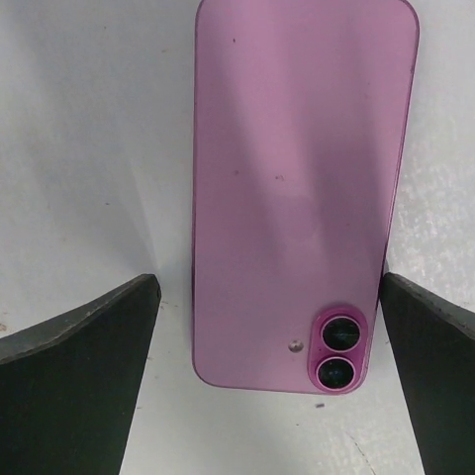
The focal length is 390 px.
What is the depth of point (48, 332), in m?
0.091
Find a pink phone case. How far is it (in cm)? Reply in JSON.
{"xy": [303, 81], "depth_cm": 13.5}
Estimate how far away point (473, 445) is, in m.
0.084
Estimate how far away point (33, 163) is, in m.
0.155
